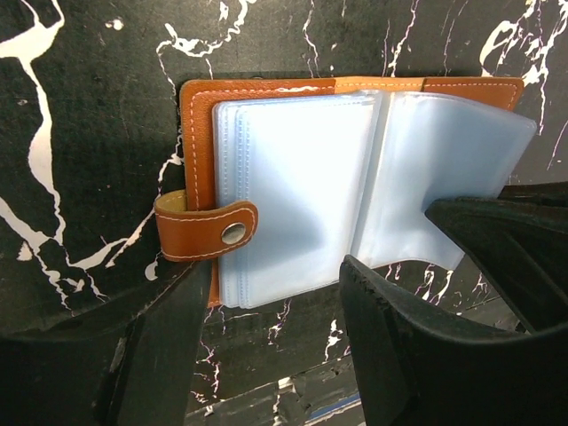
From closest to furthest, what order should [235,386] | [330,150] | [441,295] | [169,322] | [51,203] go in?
[169,322], [51,203], [330,150], [235,386], [441,295]

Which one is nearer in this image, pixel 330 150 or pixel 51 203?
pixel 51 203

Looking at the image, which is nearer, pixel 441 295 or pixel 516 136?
pixel 516 136

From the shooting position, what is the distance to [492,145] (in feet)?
0.463

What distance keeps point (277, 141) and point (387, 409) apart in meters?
0.088

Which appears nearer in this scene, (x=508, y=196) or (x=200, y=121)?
(x=200, y=121)

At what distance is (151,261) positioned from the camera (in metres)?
0.143

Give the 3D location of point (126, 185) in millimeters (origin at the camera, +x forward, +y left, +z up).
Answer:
(123, 54, 11)

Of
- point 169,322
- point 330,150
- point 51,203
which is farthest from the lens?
point 330,150

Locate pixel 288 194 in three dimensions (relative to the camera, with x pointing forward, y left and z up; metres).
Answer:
(0.138, -0.004, 0.008)

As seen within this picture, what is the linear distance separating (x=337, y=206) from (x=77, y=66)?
0.351 ft

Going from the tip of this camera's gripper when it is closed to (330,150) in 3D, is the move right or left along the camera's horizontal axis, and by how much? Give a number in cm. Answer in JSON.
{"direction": "right", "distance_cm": 2.3}

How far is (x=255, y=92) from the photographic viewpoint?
119 mm

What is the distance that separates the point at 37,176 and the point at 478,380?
0.127 m

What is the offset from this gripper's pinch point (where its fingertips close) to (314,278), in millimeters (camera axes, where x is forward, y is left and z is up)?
(20, -20, -12)

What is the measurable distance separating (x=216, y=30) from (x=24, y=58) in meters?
0.055

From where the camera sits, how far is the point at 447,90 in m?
0.150

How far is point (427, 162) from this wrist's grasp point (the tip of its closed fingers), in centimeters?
8.3

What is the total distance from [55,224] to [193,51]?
0.075 meters

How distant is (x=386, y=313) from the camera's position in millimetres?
85

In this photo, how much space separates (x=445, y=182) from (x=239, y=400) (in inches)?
7.27

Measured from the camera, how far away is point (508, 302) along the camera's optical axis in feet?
0.508

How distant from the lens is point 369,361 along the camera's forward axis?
0.324 ft

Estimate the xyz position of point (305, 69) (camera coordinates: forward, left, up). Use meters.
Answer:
(0.128, -0.010, 0.054)

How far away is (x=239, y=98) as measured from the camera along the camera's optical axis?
11.8cm

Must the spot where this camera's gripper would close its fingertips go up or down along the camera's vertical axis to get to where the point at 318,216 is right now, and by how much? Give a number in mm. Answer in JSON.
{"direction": "up", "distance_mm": 19}

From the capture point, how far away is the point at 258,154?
0.124 metres
